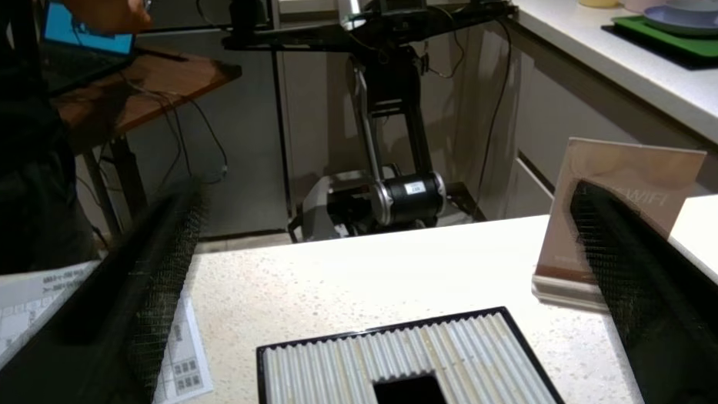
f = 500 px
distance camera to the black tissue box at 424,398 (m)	0.22
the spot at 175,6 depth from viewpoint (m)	1.54
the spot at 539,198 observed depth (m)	1.43
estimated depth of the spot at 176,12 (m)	1.55
